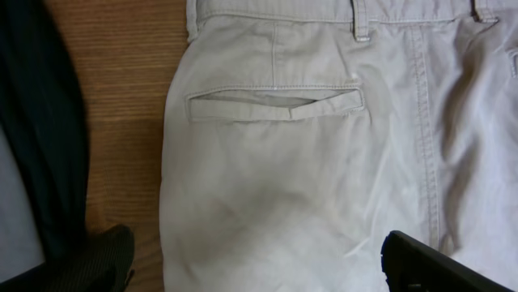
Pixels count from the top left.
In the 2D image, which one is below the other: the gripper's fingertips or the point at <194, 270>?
the point at <194, 270>
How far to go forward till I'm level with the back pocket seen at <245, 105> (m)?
0.150 meters
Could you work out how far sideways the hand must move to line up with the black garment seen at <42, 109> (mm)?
156 millimeters left
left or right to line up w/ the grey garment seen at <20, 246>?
left
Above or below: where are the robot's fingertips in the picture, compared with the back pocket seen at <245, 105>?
below
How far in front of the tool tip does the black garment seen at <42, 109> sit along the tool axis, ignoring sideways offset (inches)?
4.3 inches
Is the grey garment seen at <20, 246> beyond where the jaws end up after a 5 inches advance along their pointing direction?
no
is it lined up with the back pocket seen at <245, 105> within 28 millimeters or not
yes
